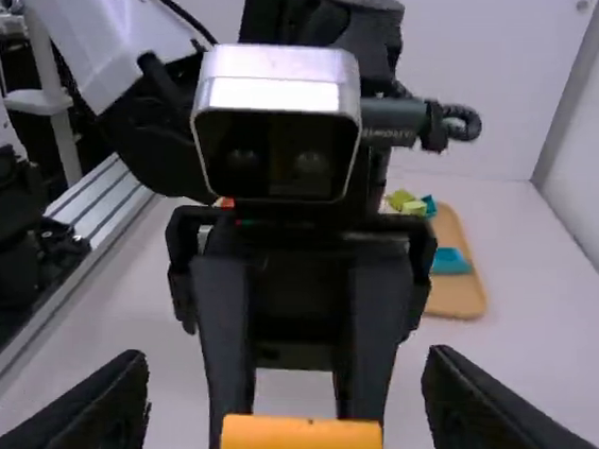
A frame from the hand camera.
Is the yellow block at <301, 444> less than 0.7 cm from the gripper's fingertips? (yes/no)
no
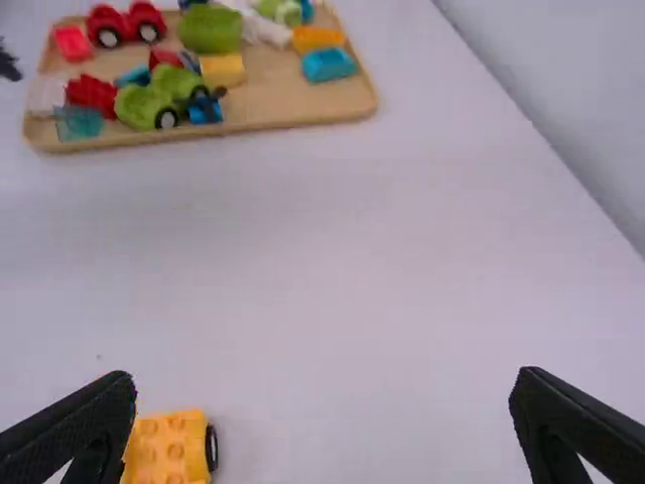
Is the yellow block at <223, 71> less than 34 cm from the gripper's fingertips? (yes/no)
no
